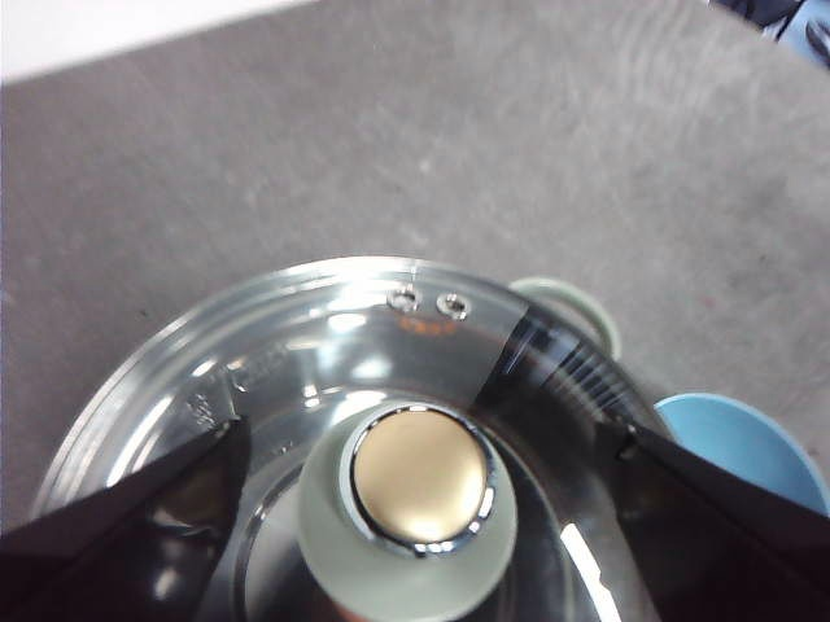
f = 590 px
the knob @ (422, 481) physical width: 4.0 centimeters.
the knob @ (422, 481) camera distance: 17.4 centimeters.
